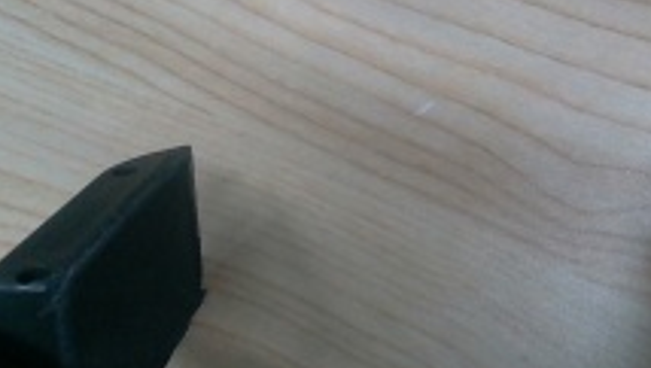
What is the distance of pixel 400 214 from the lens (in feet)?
0.350

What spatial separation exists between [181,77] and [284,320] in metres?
0.049

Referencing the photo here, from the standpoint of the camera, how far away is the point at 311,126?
0.378 feet

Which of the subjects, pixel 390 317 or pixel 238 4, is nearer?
pixel 390 317

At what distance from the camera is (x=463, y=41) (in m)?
0.120

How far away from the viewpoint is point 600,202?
4.10 inches

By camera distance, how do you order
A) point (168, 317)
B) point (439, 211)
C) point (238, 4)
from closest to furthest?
point (168, 317), point (439, 211), point (238, 4)

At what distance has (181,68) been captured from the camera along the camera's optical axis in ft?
0.404

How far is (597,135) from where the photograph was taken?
0.109 meters

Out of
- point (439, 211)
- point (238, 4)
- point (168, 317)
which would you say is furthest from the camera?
point (238, 4)

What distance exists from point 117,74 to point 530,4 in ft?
0.257

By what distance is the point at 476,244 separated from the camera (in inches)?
4.06

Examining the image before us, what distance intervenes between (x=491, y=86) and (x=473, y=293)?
0.125ft

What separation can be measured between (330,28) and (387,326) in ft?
0.187

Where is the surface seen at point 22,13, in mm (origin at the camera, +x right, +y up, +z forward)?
(-58, 33, 132)

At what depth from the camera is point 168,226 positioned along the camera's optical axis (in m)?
0.083

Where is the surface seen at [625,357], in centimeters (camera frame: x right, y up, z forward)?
(4.4, -2.5, 9.3)

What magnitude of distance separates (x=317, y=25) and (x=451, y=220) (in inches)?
1.81

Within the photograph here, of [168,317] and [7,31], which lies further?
[7,31]

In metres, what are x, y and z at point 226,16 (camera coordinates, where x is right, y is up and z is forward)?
(-0.019, 0.032, 0.127)

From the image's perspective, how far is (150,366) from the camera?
7.9 centimetres

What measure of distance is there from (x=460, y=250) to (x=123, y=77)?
0.068 metres
